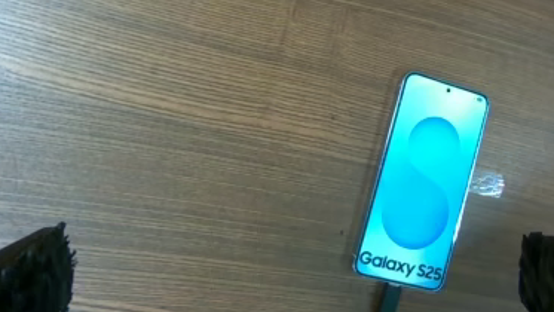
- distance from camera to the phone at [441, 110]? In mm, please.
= 346
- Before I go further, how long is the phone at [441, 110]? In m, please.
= 0.15
